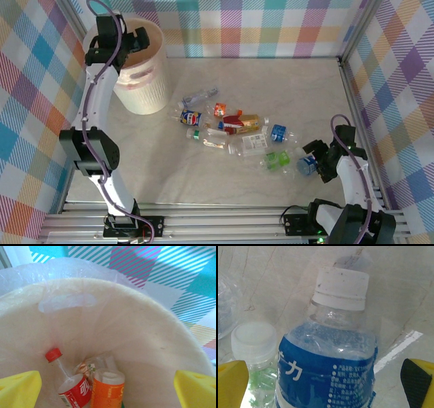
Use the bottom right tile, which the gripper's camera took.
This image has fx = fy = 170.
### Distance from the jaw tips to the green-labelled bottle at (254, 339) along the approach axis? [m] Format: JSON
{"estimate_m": 0.029}

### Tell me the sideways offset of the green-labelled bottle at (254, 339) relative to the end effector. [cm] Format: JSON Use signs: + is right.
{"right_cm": -4.9}

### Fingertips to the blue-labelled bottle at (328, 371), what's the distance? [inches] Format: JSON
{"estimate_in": 0.6}

